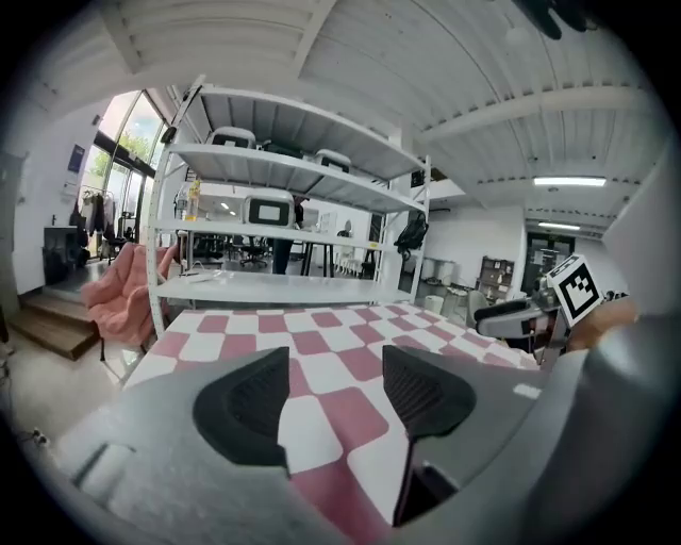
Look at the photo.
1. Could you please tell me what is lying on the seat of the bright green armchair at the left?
The armchair at the left is pink, not green, and nothing is clearly visible lying on its seat.
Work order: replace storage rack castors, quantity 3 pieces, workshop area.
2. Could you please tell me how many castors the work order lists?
3 pieces
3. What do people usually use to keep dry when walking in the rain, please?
An umbrella or a raincoat
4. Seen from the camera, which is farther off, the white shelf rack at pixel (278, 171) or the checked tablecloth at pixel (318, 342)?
The white shelf rack.
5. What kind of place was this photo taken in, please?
A workshop-like indoor space
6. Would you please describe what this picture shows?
A gripper with two dark fingers reaches over a checked surface towards a metal shelving unit, in a bright room with large windows and an armchair.
